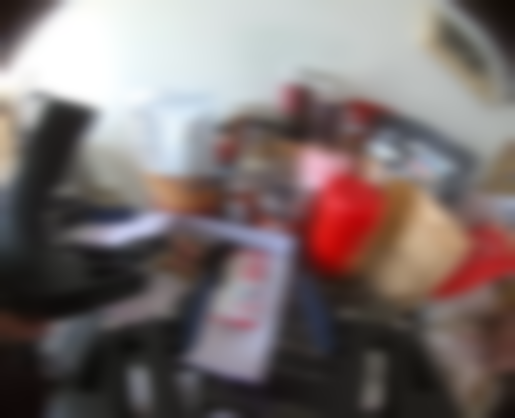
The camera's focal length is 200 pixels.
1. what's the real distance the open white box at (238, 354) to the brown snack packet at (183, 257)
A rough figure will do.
about 165mm
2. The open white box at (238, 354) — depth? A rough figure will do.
about 224mm
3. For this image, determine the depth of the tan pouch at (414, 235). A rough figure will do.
about 197mm
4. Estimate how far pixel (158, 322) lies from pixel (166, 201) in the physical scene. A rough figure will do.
about 330mm
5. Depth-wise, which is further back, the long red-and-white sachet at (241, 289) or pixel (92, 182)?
pixel (92, 182)
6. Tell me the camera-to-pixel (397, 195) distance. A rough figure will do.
about 201mm
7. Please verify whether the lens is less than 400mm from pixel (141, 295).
yes
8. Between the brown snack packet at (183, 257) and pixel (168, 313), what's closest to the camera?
pixel (168, 313)
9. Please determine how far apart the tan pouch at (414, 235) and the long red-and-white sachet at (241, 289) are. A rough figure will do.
about 255mm
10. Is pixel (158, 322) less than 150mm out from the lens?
yes
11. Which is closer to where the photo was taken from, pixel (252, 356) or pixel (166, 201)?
pixel (252, 356)
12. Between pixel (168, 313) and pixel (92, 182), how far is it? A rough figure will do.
about 1143mm
